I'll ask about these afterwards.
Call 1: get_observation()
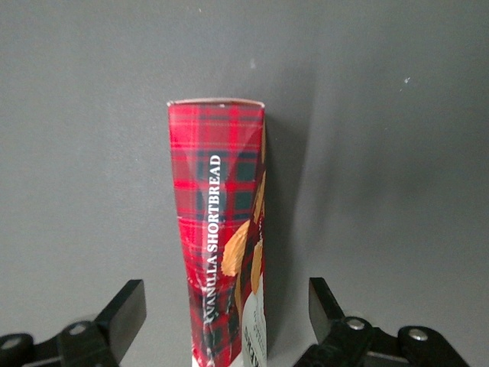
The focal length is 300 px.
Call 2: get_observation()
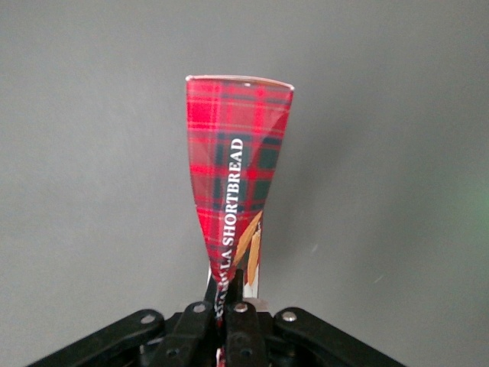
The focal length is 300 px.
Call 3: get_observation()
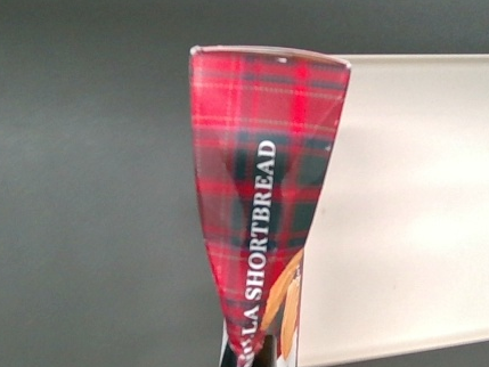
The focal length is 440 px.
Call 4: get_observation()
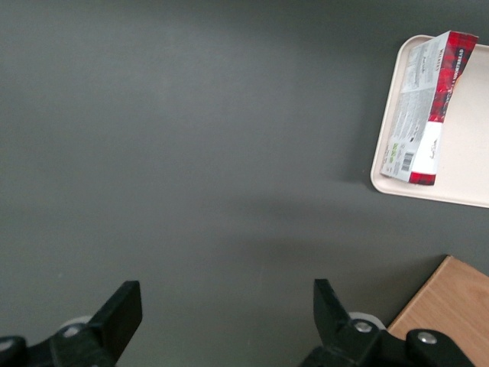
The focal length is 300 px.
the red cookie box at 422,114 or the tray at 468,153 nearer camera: The red cookie box.
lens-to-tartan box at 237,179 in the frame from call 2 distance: 0.117 m.
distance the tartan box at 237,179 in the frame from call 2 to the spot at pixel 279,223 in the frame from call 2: 0.280 m.
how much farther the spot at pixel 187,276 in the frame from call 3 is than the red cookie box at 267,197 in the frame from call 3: 0.257 m.
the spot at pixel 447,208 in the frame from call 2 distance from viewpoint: 0.423 m.
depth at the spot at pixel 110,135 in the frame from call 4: 0.513 m.
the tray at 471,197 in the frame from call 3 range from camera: 0.400 m.
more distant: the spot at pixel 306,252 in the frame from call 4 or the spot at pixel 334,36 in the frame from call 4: The spot at pixel 306,252 in the frame from call 4.
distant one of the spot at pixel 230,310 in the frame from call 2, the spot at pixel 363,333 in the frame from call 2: The spot at pixel 363,333 in the frame from call 2.
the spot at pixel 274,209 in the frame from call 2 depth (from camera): 0.384 m.
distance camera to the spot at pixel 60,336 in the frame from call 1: 0.102 m.
